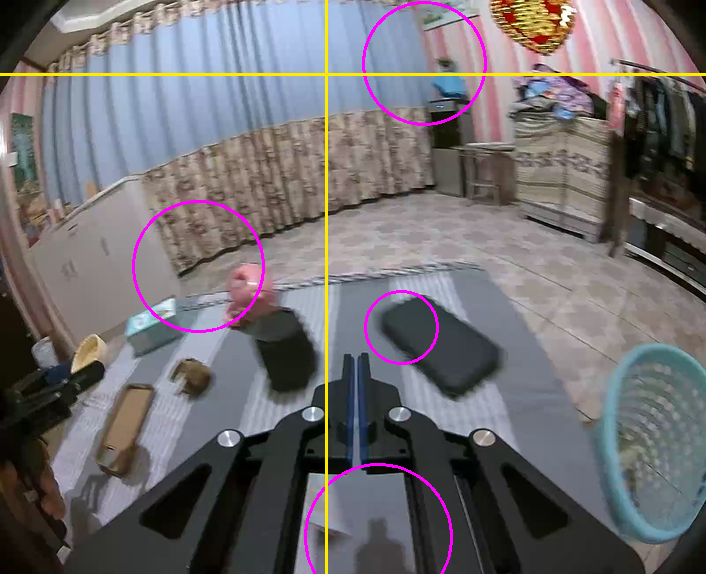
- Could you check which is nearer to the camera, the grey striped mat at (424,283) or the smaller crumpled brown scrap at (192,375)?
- the smaller crumpled brown scrap
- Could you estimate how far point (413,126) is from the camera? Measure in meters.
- 2.45 meters
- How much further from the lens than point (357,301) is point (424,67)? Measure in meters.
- 1.78 meters
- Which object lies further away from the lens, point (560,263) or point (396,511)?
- point (560,263)
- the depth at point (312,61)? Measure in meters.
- 1.78 meters
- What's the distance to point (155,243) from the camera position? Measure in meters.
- 1.41 meters
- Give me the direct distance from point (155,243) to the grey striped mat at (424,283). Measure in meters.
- 1.75 meters
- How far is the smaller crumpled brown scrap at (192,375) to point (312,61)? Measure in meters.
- 2.64 meters
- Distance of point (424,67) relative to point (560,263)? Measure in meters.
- 2.54 meters
